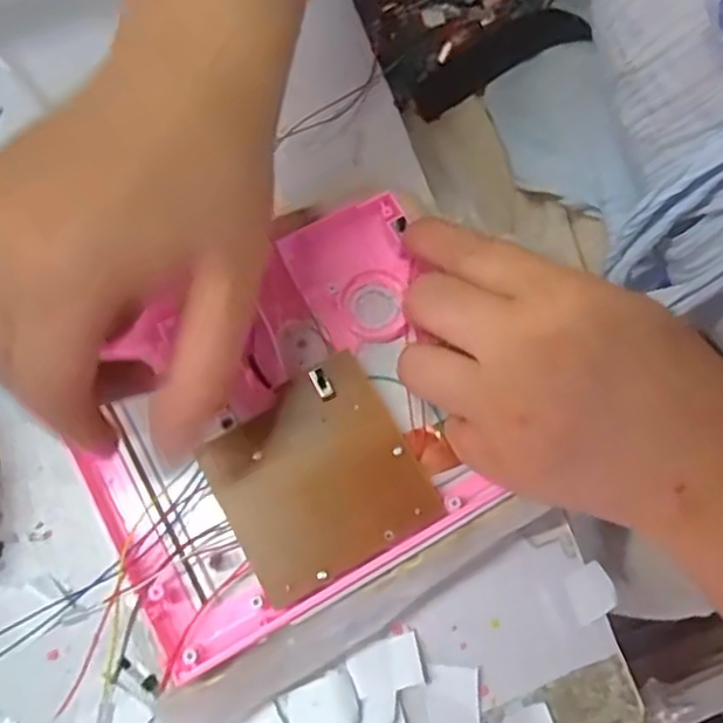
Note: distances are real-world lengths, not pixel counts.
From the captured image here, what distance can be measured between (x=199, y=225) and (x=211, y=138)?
26 millimetres

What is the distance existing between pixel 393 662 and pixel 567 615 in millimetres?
75

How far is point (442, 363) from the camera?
25.2 centimetres

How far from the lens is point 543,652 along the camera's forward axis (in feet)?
0.97

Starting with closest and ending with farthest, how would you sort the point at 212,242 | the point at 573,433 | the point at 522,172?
the point at 212,242
the point at 573,433
the point at 522,172

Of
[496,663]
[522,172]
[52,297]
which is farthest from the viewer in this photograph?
[522,172]

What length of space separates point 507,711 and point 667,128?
23.4 cm

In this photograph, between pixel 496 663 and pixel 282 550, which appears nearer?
pixel 282 550

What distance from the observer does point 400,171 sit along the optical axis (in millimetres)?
345

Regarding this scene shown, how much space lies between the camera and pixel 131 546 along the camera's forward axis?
0.848 feet

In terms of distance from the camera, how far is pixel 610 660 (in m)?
0.29

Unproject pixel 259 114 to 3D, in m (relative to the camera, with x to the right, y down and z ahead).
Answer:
(-0.031, -0.075, 0.218)

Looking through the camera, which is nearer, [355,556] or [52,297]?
[52,297]

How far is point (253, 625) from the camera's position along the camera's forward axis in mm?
262

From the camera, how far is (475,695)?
0.29 m

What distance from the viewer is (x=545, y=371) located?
0.761 ft

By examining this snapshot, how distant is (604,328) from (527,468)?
5.2cm

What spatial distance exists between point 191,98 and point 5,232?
0.06 metres

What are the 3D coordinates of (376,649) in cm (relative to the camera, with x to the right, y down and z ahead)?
(0.6, 11.8, 29.5)

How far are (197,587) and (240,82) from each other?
178 millimetres

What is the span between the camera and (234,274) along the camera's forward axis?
0.700 feet

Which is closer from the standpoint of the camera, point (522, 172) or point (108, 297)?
point (108, 297)

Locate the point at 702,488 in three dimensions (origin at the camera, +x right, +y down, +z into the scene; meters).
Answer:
(0.108, 0.040, 0.227)
